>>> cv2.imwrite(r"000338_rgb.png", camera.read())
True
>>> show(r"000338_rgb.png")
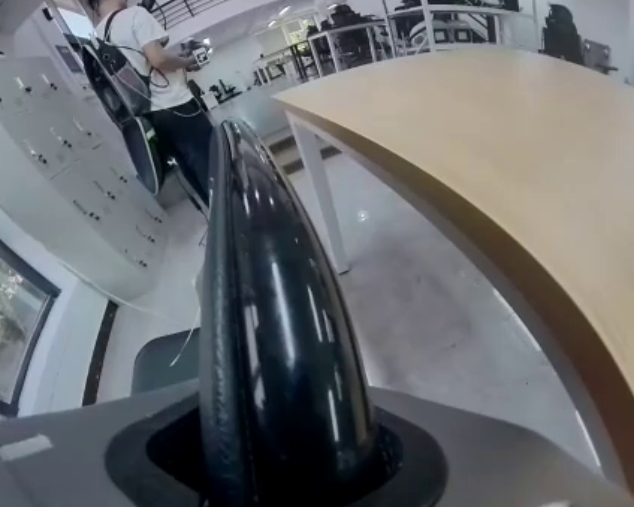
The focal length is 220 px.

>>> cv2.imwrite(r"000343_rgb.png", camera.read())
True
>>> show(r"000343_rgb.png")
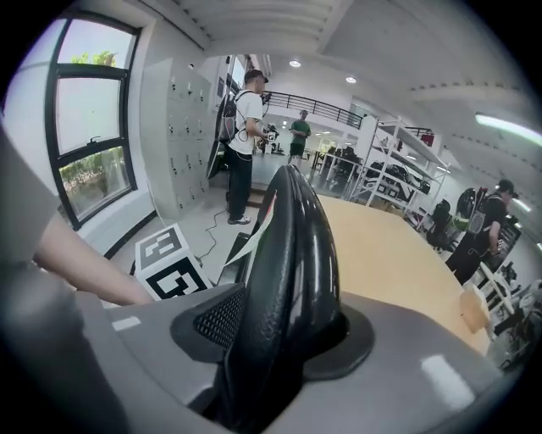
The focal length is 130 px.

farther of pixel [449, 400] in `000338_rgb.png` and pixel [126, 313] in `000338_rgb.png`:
Pixel [126, 313] in `000338_rgb.png`.
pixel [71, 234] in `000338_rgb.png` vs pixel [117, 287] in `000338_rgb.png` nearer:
Pixel [71, 234] in `000338_rgb.png`.
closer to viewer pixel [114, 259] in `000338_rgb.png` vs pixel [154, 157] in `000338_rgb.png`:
Pixel [154, 157] in `000338_rgb.png`.
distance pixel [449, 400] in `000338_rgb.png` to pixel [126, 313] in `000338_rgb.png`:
73.2 inches.
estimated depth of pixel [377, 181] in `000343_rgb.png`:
66.3 inches.
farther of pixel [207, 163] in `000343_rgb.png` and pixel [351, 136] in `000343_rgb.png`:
Pixel [351, 136] in `000343_rgb.png`.
